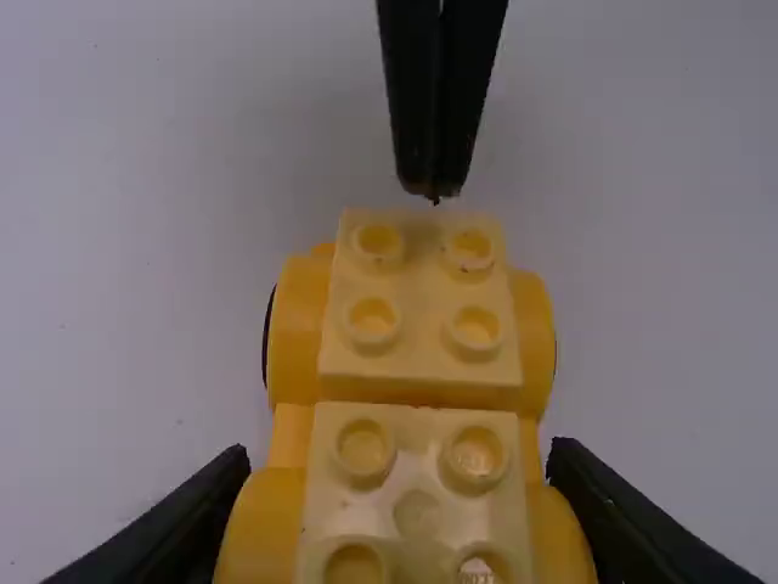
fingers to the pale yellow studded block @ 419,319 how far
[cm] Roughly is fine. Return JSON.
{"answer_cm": 4}

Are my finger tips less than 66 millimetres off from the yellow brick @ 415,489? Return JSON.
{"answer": true}

